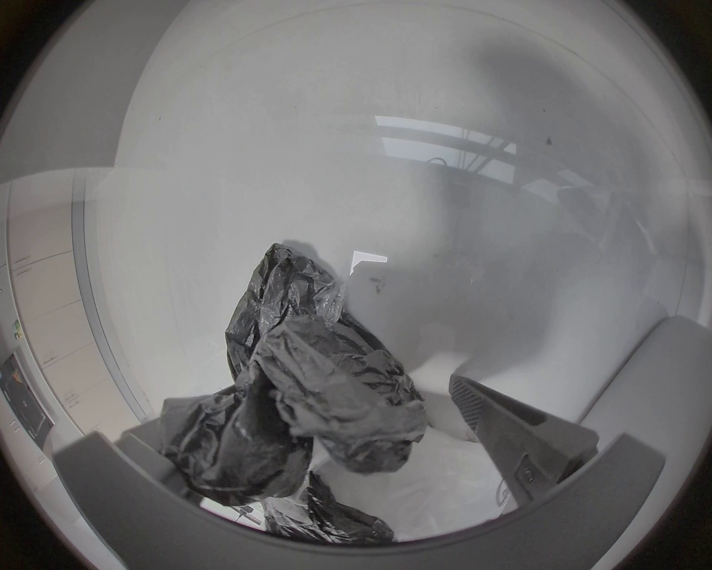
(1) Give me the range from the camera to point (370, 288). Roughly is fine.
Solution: 0.10 m
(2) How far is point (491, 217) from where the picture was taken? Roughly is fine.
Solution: 0.08 m
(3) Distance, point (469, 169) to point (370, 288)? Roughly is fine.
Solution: 0.08 m
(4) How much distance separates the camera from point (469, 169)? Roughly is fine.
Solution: 0.08 m
